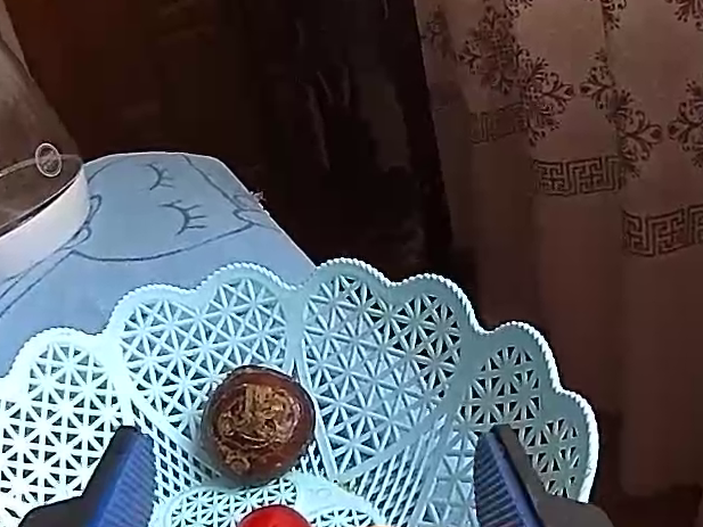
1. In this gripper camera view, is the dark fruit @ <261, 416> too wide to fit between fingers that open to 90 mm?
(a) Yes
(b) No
(b) No
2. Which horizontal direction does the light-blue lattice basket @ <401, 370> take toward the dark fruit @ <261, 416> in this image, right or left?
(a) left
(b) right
(a) left
